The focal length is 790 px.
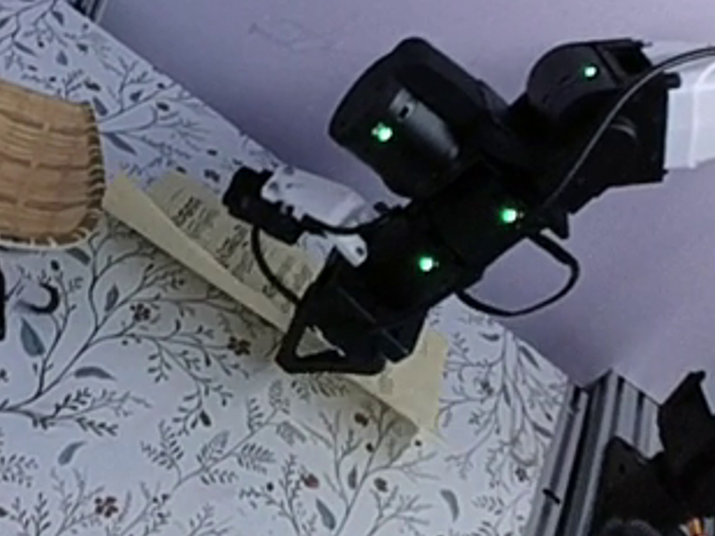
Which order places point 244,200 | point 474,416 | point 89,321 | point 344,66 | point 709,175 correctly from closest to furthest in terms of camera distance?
point 244,200, point 89,321, point 474,416, point 709,175, point 344,66

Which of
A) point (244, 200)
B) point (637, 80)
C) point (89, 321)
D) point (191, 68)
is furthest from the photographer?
point (191, 68)

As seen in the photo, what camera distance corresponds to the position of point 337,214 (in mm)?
478

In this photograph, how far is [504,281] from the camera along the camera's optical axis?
84.2 cm

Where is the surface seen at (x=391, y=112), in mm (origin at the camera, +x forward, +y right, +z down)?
(385, 17, -76)

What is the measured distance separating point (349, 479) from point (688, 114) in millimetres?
317

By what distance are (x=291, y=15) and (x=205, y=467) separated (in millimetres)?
510

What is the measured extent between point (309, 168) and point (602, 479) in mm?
447

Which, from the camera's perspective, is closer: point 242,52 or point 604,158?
point 604,158

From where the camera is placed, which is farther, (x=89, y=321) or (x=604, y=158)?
(x=89, y=321)

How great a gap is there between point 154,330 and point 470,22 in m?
0.430

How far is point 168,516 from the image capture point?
0.431m

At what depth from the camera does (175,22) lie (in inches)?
33.53

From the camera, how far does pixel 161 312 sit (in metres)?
0.550

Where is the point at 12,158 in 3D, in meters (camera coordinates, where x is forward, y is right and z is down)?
(0.564, -0.265, -0.081)

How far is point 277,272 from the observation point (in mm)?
629

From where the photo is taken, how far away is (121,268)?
56.0cm

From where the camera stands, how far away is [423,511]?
1.765 ft

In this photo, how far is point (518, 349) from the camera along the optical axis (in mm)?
764

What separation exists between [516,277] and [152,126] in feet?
1.334

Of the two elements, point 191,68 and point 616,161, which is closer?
point 616,161

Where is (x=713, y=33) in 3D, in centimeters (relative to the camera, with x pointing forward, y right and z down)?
(66.1, 33.4, -20.6)

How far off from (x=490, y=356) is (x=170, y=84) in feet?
1.392
